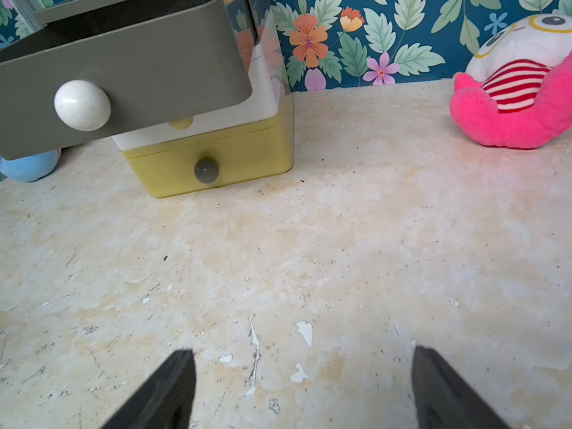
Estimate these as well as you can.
In the direction the gripper is pointing, how far off is the grey drawer located at 142,36?
Answer: 135 millimetres
how far sideways is the grey drawer located at 142,36 from the tool tip
Answer: 92 millimetres to the left
You're trying to reach the round pale knob located at 82,105. Move left or right?
Answer: Left
tcp to the round pale knob located at 82,105 along the approach axis, how far
Answer: 122 millimetres
